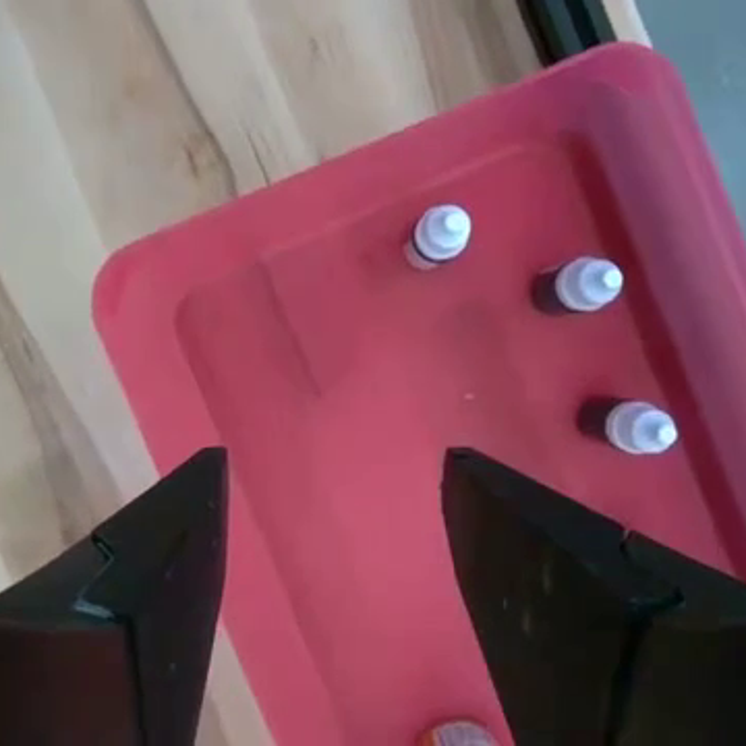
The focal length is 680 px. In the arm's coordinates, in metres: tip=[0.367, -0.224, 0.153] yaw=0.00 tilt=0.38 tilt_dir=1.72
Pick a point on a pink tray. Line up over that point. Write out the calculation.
Pink tray: pixel (309, 394)
Spot straight below the gripper: (334, 423)
Offset right in the image ~ -0.010 m
Offset up in the image ~ 0.011 m
Image right, in the arm's axes = (cos(yaw), sin(yaw)) = (cos(0.00), sin(0.00)) = (1.000, 0.000)
Image up, in the arm's axes = (-sin(yaw), cos(yaw)) = (0.000, 1.000)
Move = offset right * image right + offset up * image up = -0.010 * (1.000, 0.000) + 0.011 * (0.000, 1.000) = (-0.010, 0.011) m
Goal = tip + move = (0.367, -0.224) + (-0.010, 0.011) = (0.357, -0.213) m
Distance to move = sqrt((-0.010)**2 + 0.011**2) = 0.015 m
Already lined up (within 0.02 m)? 0.015 < 0.02, so yes
